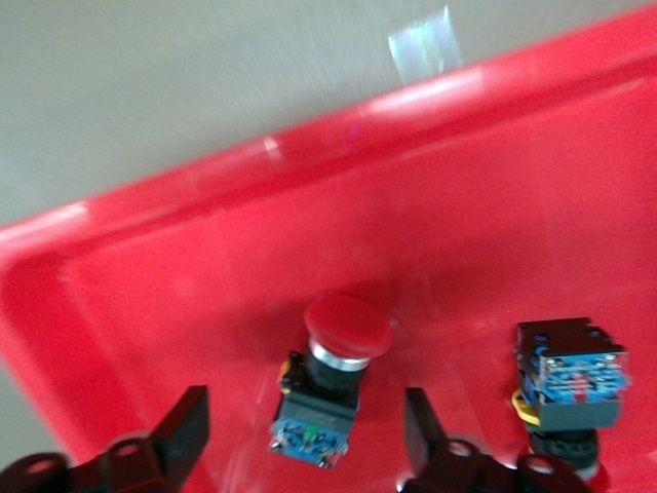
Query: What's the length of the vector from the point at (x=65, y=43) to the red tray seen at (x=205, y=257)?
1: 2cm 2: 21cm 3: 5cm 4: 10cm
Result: 4: 10cm
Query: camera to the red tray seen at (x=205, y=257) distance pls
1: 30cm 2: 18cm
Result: 2: 18cm
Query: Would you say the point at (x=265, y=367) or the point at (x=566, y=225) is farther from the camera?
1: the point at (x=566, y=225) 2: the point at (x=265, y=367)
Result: 2: the point at (x=265, y=367)
